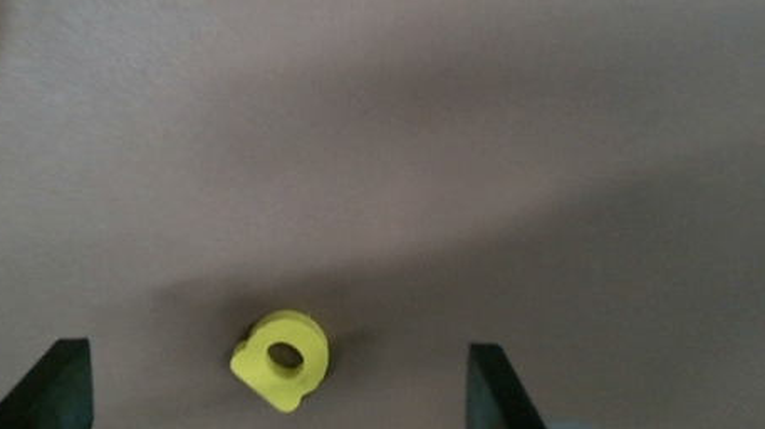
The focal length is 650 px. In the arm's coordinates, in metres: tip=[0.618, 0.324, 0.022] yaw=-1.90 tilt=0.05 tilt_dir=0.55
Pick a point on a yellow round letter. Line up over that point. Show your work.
Yellow round letter: pixel (282, 359)
Spot straight below the gripper: (293, 323)
Error right in the picture ~ -0.005 m
Error up in the picture ~ -0.013 m
Picture right, in the arm's axes = (cos(yaw), sin(yaw)) = (cos(-1.90), sin(-1.90)) = (-0.323, -0.946)
Picture up, in the arm's axes = (-sin(yaw), cos(yaw)) = (0.946, -0.323)
Move = error right * picture right + error up * picture up = -0.005 * (-0.323, -0.946) + (-0.013) * (0.946, -0.323) = (-0.011, 0.009) m
Goal = tip + move = (0.618, 0.324) + (-0.011, 0.009) = (0.607, 0.333) m
Length of the move = sqrt((-0.011)**2 + 0.009**2) = 0.014 m
Lined up to begin with (within 0.02 m)? 0.014 < 0.02, so yes
